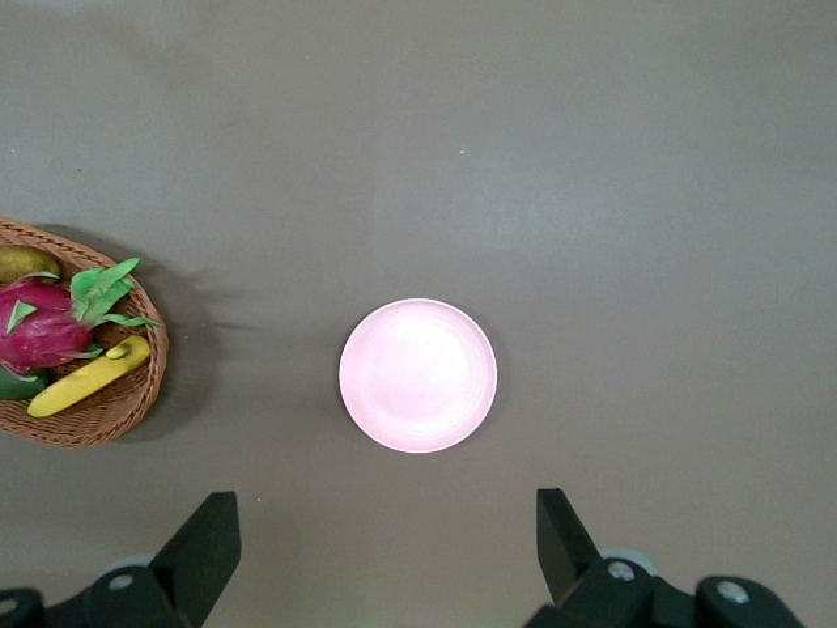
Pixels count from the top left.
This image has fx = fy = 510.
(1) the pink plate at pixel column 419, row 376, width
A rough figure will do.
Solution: 198 millimetres
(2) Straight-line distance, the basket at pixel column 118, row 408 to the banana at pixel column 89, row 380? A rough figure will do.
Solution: 52 millimetres
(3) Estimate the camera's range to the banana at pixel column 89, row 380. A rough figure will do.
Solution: 604 millimetres
